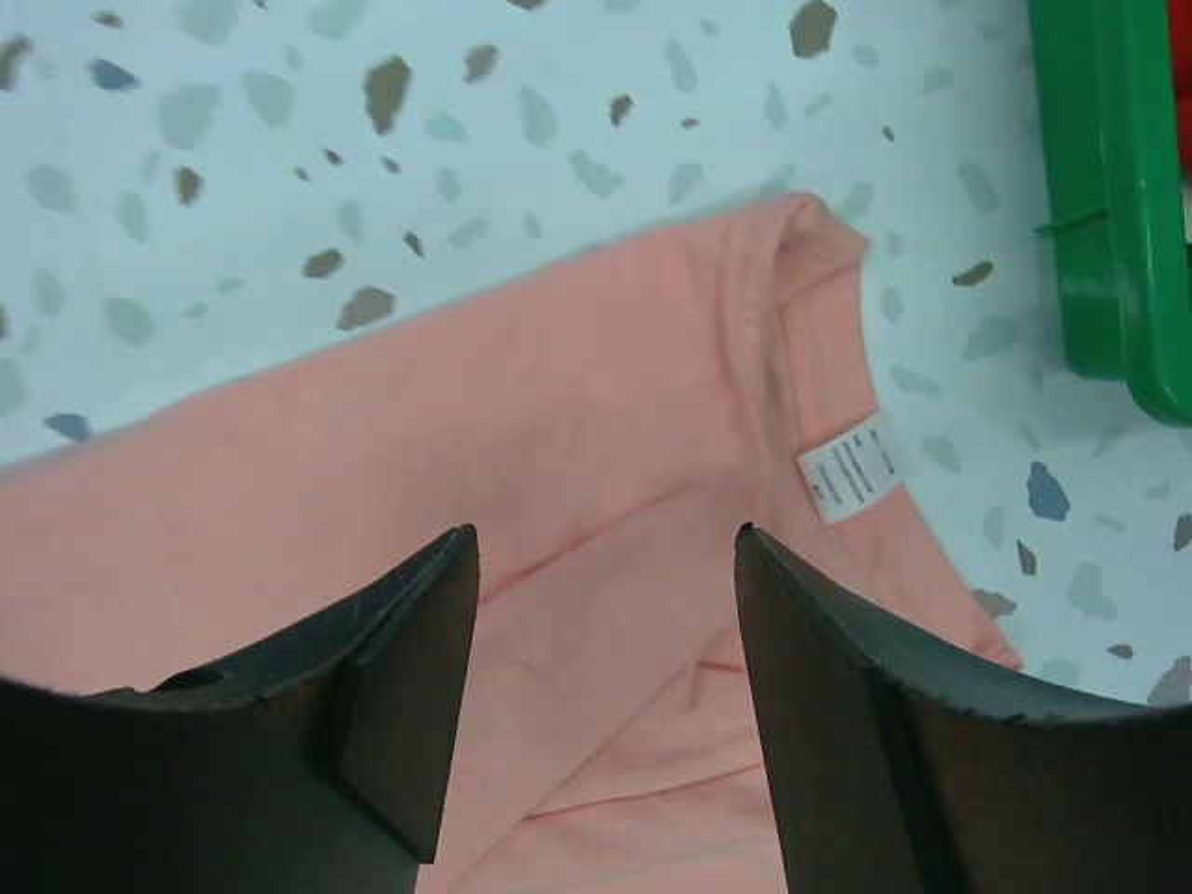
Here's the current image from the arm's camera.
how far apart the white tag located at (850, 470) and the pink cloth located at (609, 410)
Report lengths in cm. 8.2
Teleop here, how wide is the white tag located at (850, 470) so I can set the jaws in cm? 3.3
